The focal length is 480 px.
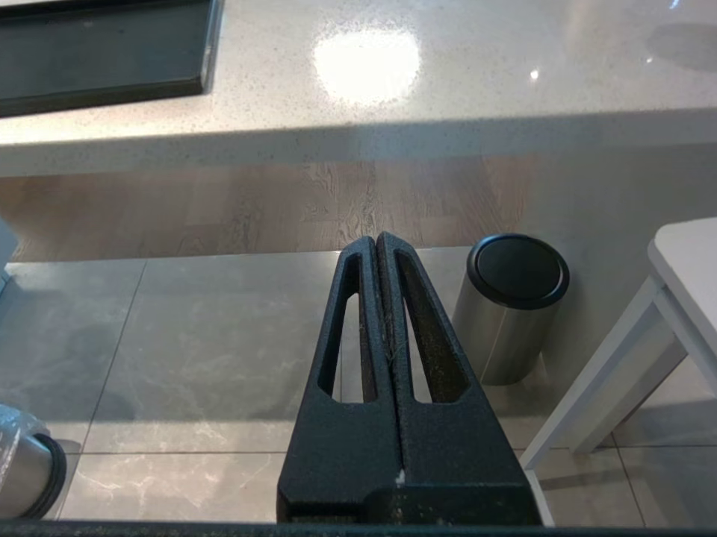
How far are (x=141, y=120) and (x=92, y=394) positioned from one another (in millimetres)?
948

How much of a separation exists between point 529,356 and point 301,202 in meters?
0.844

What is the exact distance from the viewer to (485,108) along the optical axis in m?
0.425

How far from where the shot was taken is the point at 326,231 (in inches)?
57.49

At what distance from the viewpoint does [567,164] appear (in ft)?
3.316

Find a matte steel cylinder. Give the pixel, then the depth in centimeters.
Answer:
(508,309), 93.1 centimeters

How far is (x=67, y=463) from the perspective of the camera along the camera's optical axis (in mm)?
1031

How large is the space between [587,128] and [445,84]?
0.131 metres

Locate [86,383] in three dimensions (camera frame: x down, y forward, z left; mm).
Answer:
(288, 1151, 679)

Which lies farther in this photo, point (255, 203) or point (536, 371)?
point (255, 203)

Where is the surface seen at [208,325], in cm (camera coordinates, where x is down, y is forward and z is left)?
(15.4, 125.2, 40.2)

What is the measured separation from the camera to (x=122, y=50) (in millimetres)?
520

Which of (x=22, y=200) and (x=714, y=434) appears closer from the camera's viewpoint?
(x=714, y=434)

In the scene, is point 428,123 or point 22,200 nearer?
point 428,123

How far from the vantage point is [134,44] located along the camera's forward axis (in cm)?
52.7

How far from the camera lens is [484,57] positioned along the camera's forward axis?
18.98 inches

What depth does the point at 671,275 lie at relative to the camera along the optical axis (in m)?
0.447

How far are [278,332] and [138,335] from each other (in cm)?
37.6
